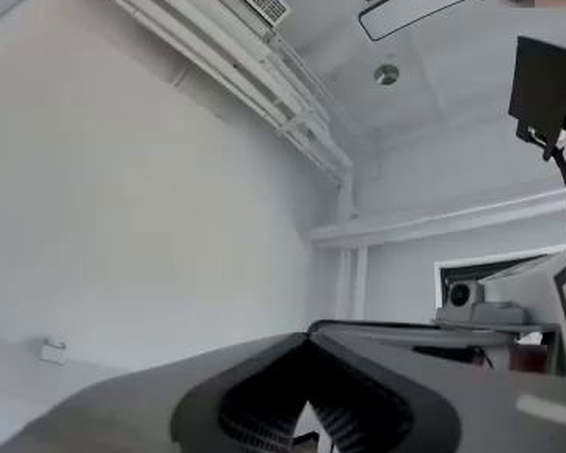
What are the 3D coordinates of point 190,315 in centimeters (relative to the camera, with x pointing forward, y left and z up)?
(150.5, 62.0, -60.1)

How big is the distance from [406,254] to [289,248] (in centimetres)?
110.4

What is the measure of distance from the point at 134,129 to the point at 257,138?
43.55 inches

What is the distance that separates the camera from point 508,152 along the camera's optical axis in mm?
1594

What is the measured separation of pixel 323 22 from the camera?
60.26 inches

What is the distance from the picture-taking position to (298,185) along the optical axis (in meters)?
2.480

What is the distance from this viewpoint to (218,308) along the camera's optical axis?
165.9 cm

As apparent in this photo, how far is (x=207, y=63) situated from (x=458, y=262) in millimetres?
2574

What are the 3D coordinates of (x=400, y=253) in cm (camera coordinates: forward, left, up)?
(204.3, -108.6, -26.0)

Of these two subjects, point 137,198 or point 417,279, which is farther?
point 417,279

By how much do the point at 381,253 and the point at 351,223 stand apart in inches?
18.71

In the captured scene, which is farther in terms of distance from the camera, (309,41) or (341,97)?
(341,97)

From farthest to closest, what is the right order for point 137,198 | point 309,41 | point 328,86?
point 328,86 → point 309,41 → point 137,198

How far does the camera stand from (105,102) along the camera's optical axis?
4.048 feet

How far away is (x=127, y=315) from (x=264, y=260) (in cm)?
110.9

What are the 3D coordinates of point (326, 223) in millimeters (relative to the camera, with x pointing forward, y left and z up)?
(2686, -504, 33)

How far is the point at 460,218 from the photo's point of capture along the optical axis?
1483mm

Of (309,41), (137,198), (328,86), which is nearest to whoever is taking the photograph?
(137,198)

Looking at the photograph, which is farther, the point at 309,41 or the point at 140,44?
the point at 309,41

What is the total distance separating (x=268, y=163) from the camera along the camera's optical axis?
221.5 centimetres

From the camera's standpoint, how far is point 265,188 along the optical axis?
2143mm

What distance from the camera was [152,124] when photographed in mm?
1465

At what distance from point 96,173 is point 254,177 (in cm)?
123.3
